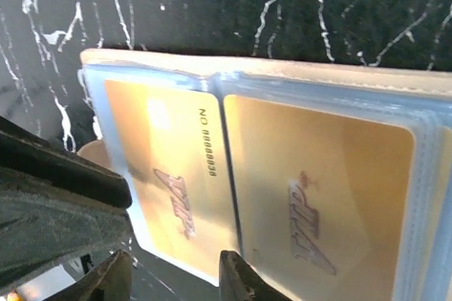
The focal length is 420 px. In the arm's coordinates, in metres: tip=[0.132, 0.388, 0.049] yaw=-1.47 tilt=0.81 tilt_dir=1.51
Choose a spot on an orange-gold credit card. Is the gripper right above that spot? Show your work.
Orange-gold credit card: at (320, 162)
Where the gripper would land: (212, 229)
Error right in the picture ≈ 0.036 m
Error up in the picture ≈ 0.051 m
Picture right, in the arm's axes = (cos(yaw), sin(yaw)) = (cos(-1.47), sin(-1.47)) = (0.101, -0.995)
Picture up, in the arm's axes = (-sin(yaw), cos(yaw)) = (0.995, 0.101)
Move = error right × picture right + error up × picture up = 0.036 × (0.101, -0.995) + 0.051 × (0.995, 0.101) = (0.054, -0.031) m
Target = tip + move = (0.132, 0.388) + (0.054, -0.031) = (0.186, 0.357) m
Length of the move = √(0.054² + (-0.031)²) = 0.062 m
Lined up (within 0.02 m)? 0.062 ≥ 0.02, so no
